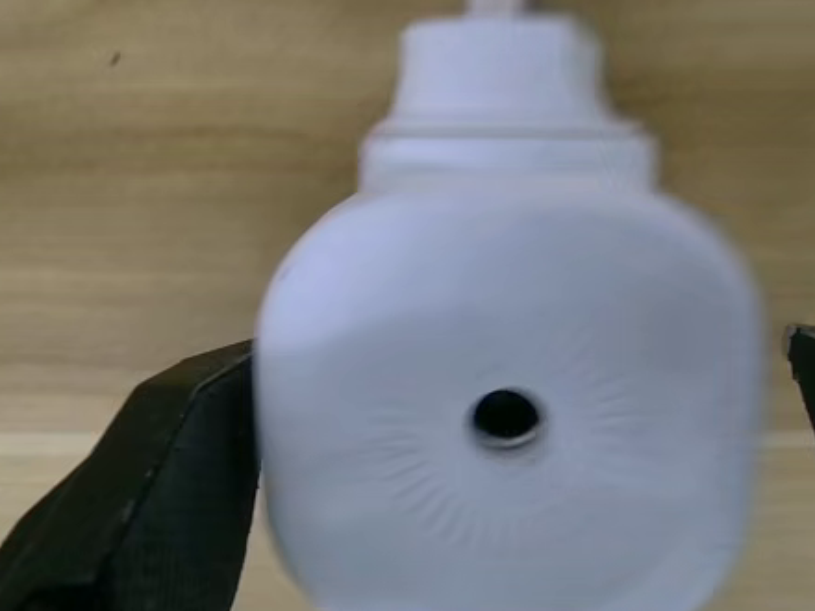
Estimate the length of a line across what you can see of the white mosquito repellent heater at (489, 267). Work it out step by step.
Physical size ~ 5.0 cm
Endpoints: (280, 267), (741, 267)
Size in the image = 741 - 280 = 461 px
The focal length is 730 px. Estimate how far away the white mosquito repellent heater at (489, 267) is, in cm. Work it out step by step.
Distance from the camera = focal length * physical size / size in the image = 730 * 5.0 / 461 = 7.9 cm
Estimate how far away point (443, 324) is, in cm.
7.6
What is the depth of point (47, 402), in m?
0.117
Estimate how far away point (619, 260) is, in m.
0.075
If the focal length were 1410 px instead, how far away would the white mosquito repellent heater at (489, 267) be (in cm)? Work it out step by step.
Distance from the camera = focal length * physical size / size in the image = 1410 * 5.0 / 461 = 15.3 cm
